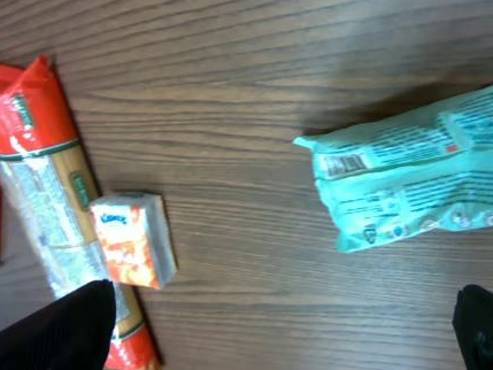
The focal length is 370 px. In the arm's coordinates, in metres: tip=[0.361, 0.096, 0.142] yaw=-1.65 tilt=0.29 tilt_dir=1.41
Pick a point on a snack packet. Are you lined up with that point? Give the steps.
Snack packet: pixel (422, 171)
Where the gripper would land: (353, 141)
Gap right in the picture ≈ 0.038 m
Gap up in the picture ≈ -0.013 m
Picture right, in the arm's axes = (cos(yaw), sin(yaw)) = (cos(-1.65), sin(-1.65)) = (-0.079, -0.997)
Picture up, in the arm's axes = (-sin(yaw), cos(yaw)) = (0.997, -0.079)
Move = gap right · picture right + gap up · picture up = 0.038 · (-0.079, -0.997) + (-0.013) · (0.997, -0.079) = (-0.016, -0.037) m
New position = tip + move = (0.361, 0.096) + (-0.016, -0.037) = (0.345, 0.059) m
Length of the move = √((-0.016)² + (-0.037)²) = 0.040 m
Lined up (within 0.02 m)? 0.040 ≥ 0.02, so no
